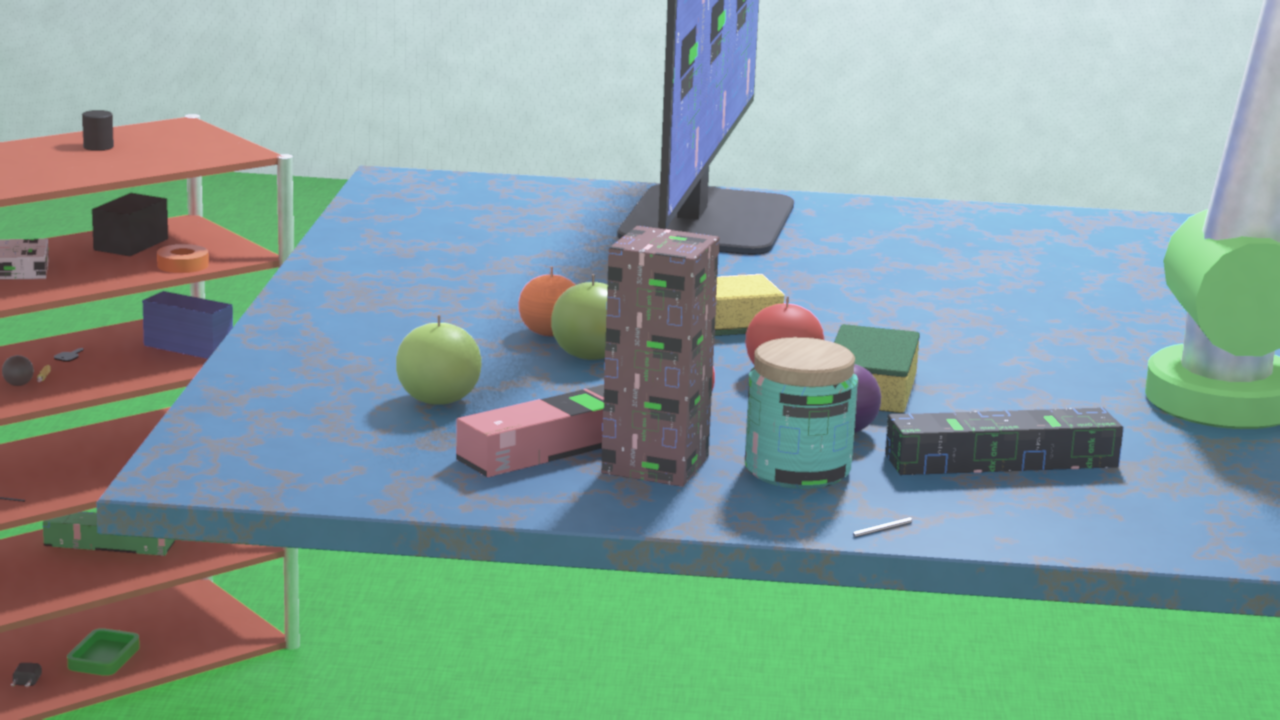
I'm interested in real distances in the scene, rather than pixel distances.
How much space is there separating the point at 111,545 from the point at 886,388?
1.505m

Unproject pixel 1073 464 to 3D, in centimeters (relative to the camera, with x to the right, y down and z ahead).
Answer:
(36.2, 8.7, 196.3)

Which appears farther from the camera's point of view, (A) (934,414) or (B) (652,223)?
(B) (652,223)

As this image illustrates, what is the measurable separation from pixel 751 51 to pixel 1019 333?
64.5 centimetres

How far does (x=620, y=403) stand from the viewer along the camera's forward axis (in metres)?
1.894

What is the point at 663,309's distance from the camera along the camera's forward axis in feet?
6.087

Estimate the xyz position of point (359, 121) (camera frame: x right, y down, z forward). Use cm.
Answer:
(-66.2, -56.3, 554.8)

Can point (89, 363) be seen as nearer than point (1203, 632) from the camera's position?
Yes

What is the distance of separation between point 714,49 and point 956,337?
0.451m

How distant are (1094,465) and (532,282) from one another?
56.7cm

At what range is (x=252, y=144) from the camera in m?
3.115

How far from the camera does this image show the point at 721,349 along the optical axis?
2217 mm

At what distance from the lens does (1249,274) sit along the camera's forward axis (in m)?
2.028

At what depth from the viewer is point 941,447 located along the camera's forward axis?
1.936 m

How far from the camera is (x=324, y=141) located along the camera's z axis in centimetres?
557.4

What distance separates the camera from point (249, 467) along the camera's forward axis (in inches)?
74.99

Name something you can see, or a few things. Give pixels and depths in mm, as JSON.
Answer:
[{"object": "monitor", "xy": [702, 127], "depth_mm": 2484}, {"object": "box", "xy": [659, 354], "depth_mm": 1869}]

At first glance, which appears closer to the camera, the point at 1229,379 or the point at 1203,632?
the point at 1229,379
